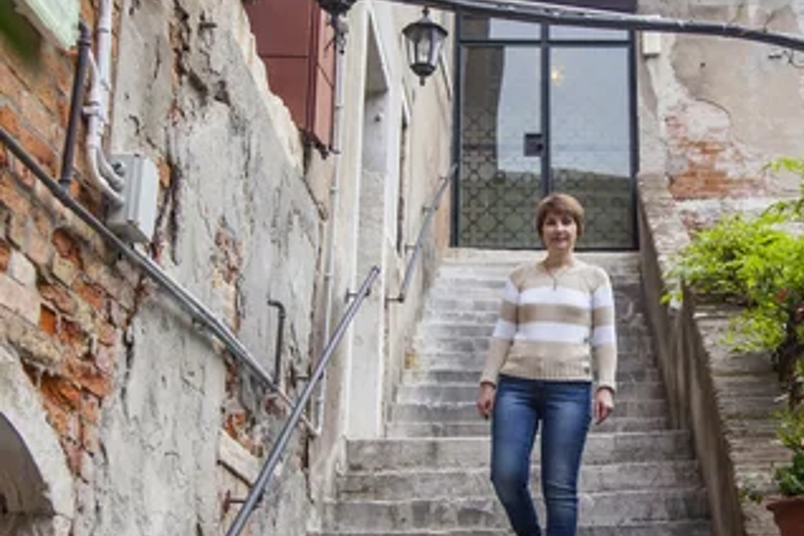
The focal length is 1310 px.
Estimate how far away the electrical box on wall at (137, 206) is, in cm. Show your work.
Endpoints: (138, 152), (134, 244)
Actual span ≈ 22.9 cm
Span in the image = √((138 - 134)² + (244 - 152)²) = 92 px
Depth = focal length · actual span / span in the image = 1310 · 22.9 / 92 = 326.1 cm
